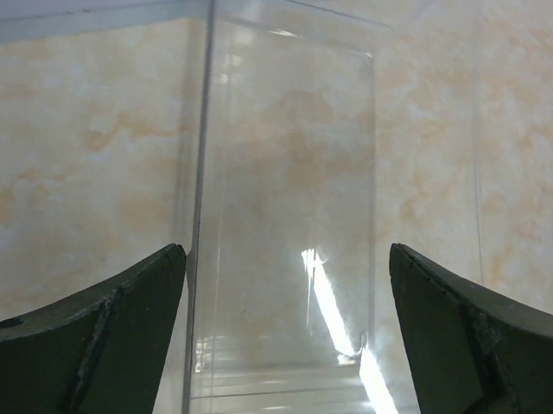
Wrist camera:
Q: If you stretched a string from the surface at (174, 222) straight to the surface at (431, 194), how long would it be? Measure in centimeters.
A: ~19.5 centimeters
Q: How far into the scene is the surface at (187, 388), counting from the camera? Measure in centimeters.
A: Around 22.0 centimeters.
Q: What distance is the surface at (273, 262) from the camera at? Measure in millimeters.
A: The depth is 245 millimeters.
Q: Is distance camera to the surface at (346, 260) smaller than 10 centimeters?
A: No
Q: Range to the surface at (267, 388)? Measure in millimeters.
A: The surface at (267, 388) sits about 234 millimeters away.
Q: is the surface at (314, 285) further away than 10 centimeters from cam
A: Yes
